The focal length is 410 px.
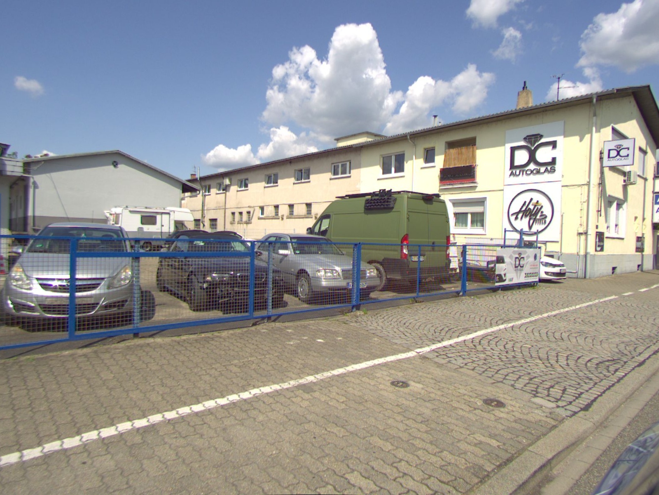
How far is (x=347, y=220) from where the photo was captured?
11768mm

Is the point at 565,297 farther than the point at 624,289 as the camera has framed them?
No

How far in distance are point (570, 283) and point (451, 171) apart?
8.91 meters

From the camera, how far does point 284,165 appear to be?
32903 mm

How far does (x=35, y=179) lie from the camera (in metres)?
27.4

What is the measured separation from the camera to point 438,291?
1089 cm

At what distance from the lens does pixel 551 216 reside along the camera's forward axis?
60.1 feet

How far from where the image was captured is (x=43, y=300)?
4301 mm

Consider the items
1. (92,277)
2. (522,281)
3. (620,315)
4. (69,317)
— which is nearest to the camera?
(92,277)

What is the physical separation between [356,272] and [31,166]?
2926cm

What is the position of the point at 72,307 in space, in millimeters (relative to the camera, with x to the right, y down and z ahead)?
(-2884, 645, 4475)

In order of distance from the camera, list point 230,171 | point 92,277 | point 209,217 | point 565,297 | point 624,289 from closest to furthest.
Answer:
point 92,277 → point 565,297 → point 624,289 → point 230,171 → point 209,217

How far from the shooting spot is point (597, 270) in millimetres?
17088

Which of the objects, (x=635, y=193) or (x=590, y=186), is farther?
(x=635, y=193)

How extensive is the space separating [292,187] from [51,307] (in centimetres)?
2776

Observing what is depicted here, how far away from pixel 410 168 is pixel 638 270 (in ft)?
41.5

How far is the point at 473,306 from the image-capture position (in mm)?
8777

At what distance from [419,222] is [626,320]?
461 centimetres

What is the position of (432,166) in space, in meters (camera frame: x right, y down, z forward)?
(5.65, -4.28, 22.75)

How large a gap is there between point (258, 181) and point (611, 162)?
25.9 meters

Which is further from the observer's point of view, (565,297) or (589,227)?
(589,227)

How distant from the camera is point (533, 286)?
13061mm

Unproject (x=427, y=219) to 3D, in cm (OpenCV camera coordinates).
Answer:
(254, -71, 1077)
